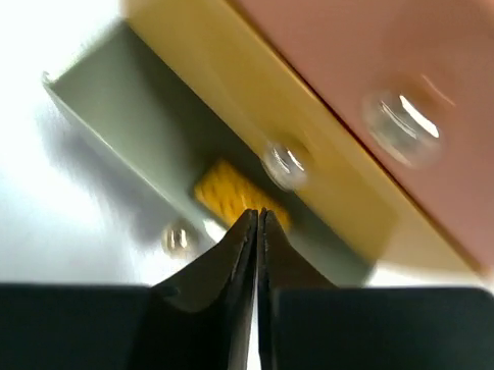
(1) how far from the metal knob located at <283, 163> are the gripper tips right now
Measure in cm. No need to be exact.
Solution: 5 centimeters
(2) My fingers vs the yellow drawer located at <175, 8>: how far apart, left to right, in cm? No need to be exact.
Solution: Left by 4 centimeters
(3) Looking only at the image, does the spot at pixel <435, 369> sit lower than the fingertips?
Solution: Yes
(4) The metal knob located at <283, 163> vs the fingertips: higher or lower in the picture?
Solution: Higher
